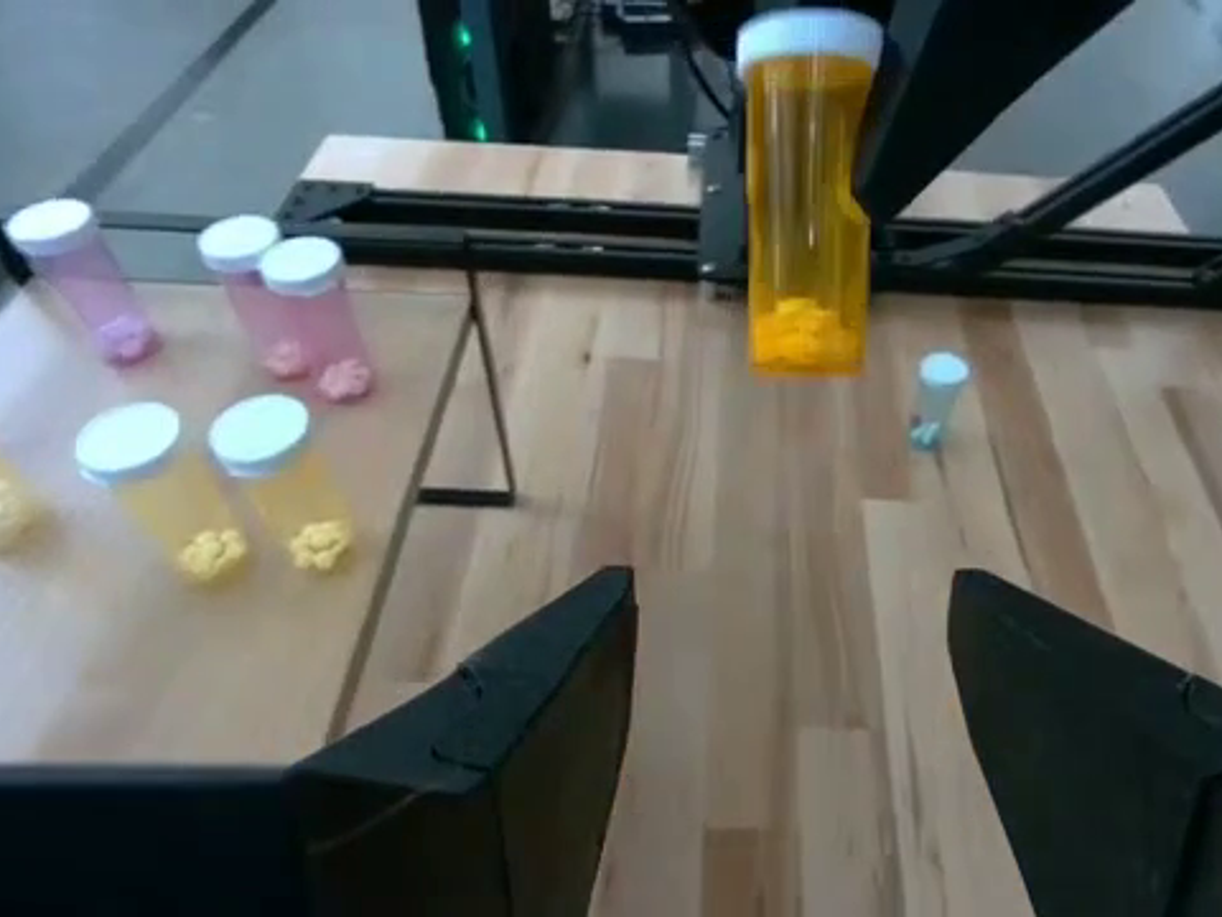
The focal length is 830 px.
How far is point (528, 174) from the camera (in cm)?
68.9
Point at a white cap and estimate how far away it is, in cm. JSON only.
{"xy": [260, 429], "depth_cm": 23.5}
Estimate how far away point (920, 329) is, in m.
0.590
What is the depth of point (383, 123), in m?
2.284
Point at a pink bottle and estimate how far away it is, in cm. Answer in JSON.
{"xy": [52, 230], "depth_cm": 29.2}
